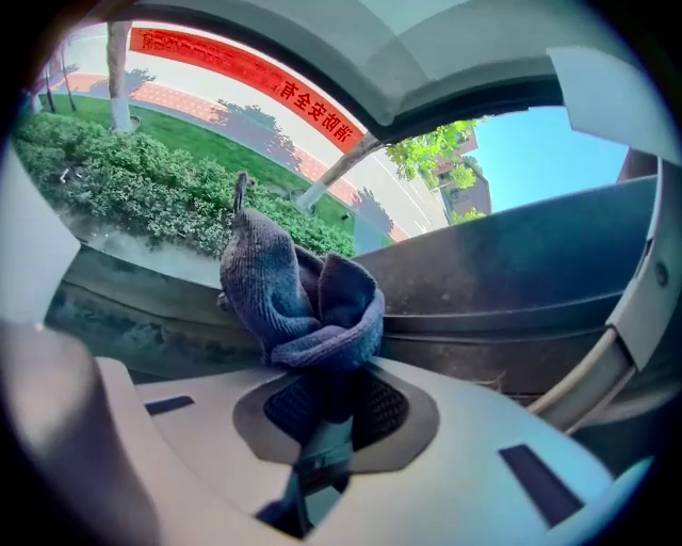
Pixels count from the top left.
Identify whichever of the surface at (279,157) and the surface at (245,202) lies farther from the camera.

surface at (279,157)

What distance separates the surface at (376,166) from the camera in meters?

3.13

Please compute the straight-line distance between the surface at (245,202) and the surface at (290,162). I need it in meters.

1.50

Check whether the distance from the camera to the surface at (391,189) exceeds 2 m.

Yes.

What's the z-distance of the surface at (339,247) from the camera in meters?

3.61

So how far away from us is the surface at (290,162) in this picture in meters?

3.14

please estimate depth for the surface at (288,139)
I need it in meters.

2.96

